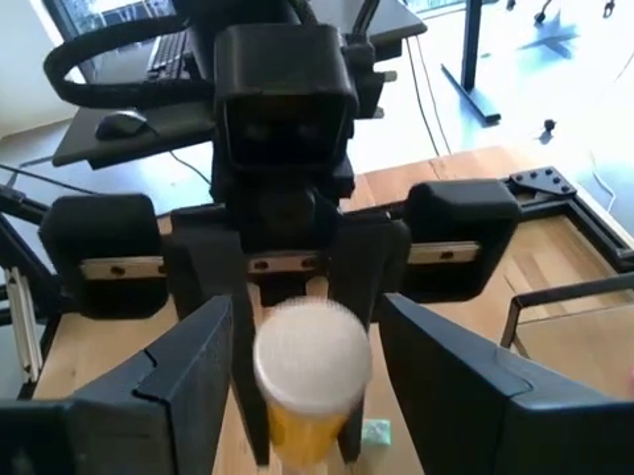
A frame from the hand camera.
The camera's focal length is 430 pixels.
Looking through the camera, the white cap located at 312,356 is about 8.8 cm away.
